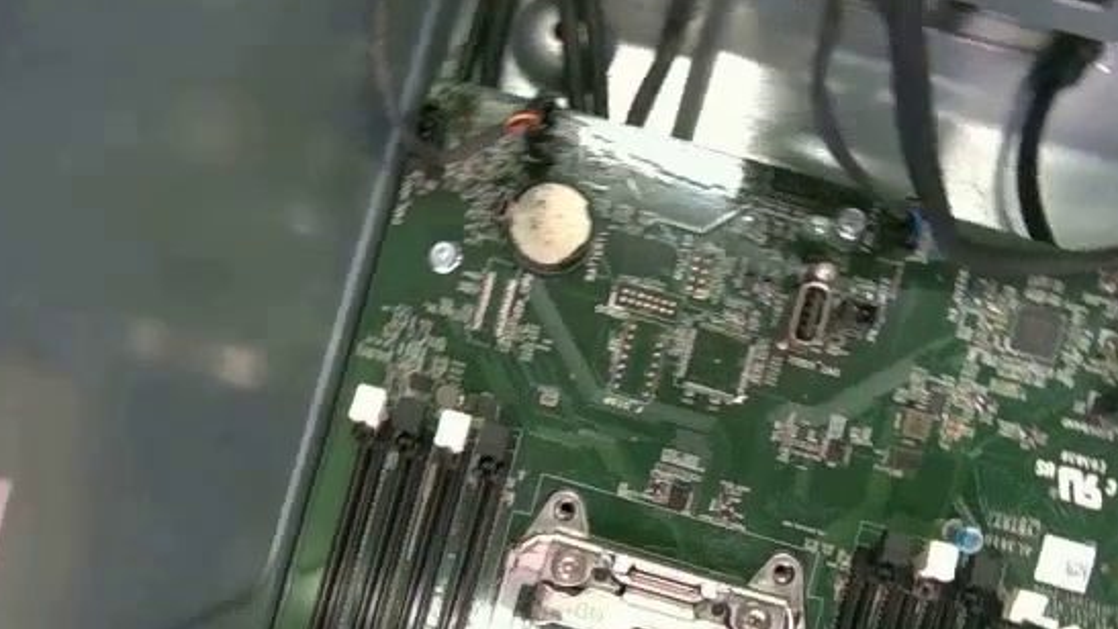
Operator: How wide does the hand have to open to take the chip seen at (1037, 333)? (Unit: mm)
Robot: 12 mm
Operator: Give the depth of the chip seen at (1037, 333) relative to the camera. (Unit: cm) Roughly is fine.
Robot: 20 cm
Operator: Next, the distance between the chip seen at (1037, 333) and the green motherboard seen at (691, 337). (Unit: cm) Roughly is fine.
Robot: 9 cm
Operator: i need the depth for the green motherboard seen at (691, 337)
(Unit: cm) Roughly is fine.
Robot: 20 cm
